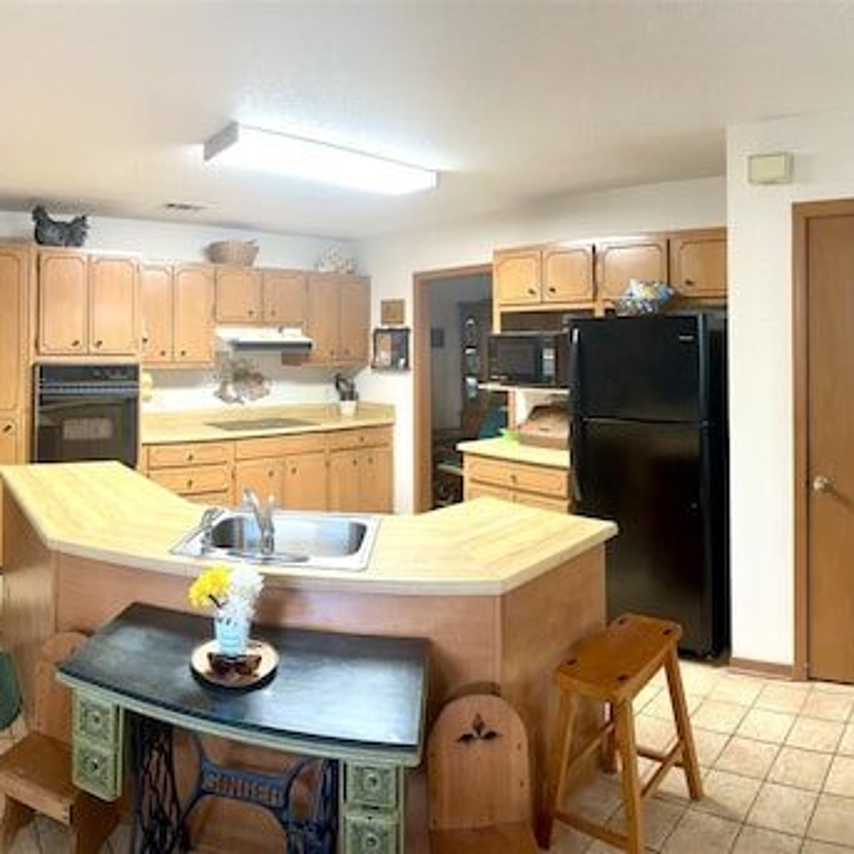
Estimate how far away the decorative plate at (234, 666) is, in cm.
192.1
